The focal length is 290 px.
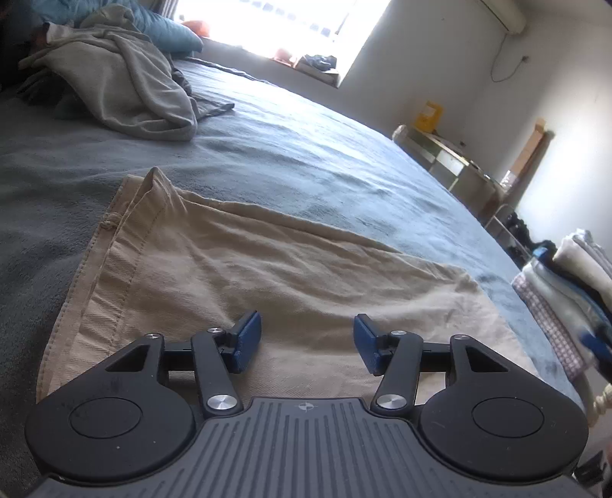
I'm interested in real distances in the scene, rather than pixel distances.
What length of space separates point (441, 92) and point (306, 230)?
7.796 ft

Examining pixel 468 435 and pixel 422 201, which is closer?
pixel 468 435

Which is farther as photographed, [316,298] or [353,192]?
[353,192]

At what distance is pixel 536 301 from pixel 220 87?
3.093ft

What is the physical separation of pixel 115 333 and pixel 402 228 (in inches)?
16.15

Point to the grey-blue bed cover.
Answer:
(306, 152)

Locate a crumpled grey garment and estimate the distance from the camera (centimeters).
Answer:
[127, 84], 32.9 centimeters

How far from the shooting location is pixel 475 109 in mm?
1959

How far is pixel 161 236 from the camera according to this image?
0.523ft

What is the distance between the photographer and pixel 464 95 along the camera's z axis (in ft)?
6.292

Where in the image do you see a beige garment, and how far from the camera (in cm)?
[267, 275], 18.3 cm

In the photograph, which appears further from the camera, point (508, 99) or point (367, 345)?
point (508, 99)

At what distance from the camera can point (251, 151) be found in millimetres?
415

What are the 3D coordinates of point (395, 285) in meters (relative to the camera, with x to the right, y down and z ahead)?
(0.080, 0.030, 0.250)

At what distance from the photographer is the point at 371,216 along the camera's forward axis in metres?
0.406

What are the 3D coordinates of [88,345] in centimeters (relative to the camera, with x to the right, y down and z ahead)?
(-9.9, 4.2, 9.6)

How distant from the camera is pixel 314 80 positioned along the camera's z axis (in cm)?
185.7

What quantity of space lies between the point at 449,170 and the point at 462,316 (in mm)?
1756

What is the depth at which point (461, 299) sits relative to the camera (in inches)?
11.58

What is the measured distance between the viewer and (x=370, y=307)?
0.212 metres

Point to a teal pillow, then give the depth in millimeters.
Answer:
(168, 33), 732 millimeters
